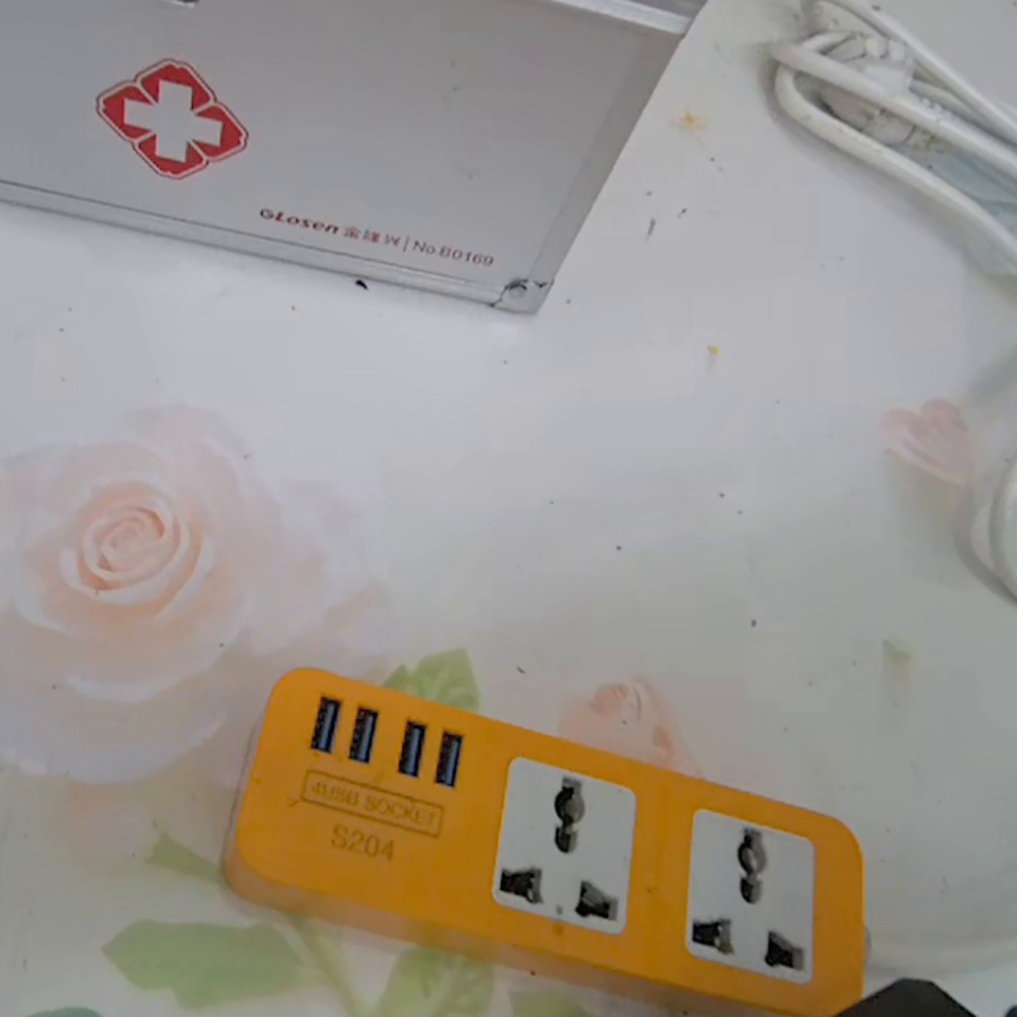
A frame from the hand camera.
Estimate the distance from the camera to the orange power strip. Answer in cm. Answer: 25.7 centimeters
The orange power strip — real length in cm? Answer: 15.9 centimeters
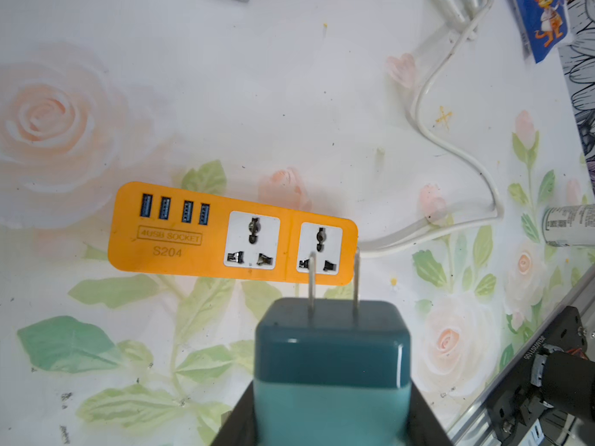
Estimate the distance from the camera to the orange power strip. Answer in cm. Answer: 17.8 centimeters
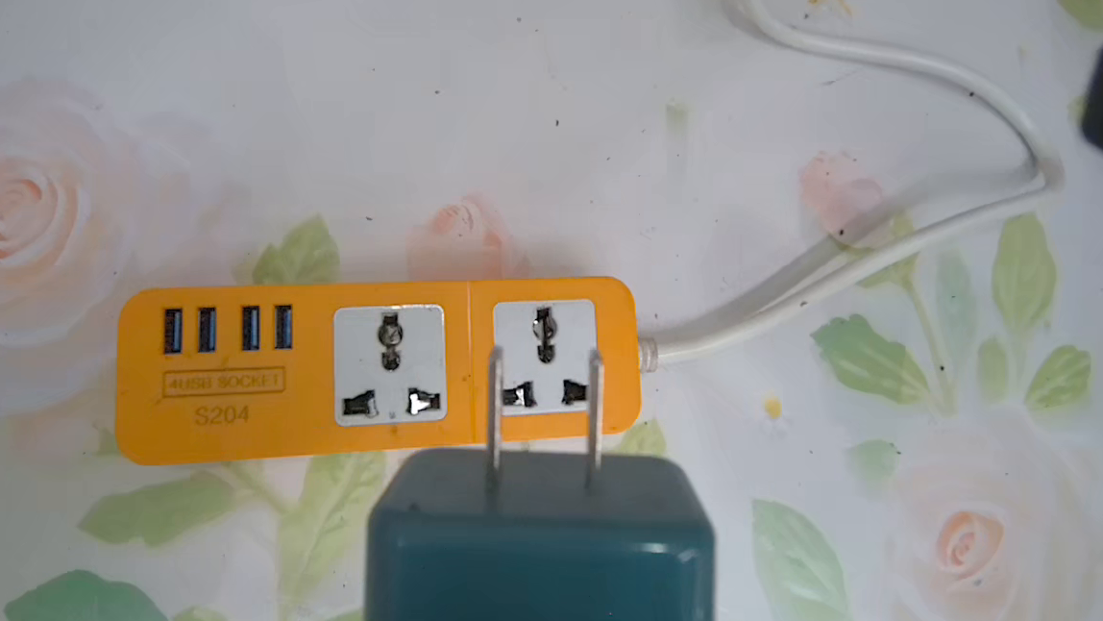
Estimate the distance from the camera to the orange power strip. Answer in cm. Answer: 19.7 centimeters
